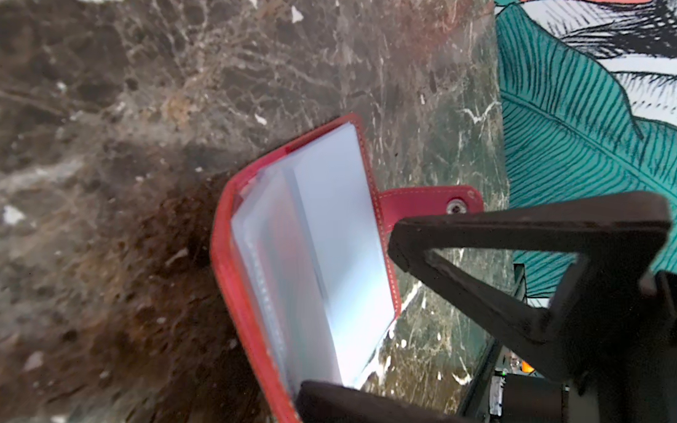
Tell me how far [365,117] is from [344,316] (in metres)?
0.103

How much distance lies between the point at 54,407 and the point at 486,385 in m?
0.375

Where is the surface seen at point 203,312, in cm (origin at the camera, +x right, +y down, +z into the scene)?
(-4.0, 2.8, 11.7)

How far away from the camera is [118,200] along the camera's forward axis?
99mm

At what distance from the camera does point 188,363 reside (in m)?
0.111

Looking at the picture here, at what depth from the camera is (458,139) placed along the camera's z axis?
0.378 meters

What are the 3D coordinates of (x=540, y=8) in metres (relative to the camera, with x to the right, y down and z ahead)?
(0.275, -0.258, 0.610)

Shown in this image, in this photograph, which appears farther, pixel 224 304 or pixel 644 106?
pixel 644 106

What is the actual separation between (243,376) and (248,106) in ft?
0.277

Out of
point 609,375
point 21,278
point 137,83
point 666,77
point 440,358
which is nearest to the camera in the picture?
point 21,278

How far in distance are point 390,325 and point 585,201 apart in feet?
0.365

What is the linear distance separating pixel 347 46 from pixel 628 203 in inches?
5.40

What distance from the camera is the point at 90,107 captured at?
0.313ft

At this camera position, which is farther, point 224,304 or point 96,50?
point 224,304

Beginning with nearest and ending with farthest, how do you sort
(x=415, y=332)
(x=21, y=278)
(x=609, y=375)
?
(x=21, y=278), (x=609, y=375), (x=415, y=332)

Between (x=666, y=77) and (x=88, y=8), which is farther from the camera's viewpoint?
(x=666, y=77)

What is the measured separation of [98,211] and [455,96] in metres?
0.335

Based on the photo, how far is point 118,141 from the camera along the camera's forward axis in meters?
0.101

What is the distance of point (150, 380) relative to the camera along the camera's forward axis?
3.98 inches

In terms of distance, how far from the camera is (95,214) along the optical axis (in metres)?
0.094

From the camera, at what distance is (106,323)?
0.306 ft

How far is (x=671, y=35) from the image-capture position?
1.800ft

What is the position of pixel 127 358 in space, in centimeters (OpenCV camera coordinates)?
(-5.2, 3.4, 9.7)
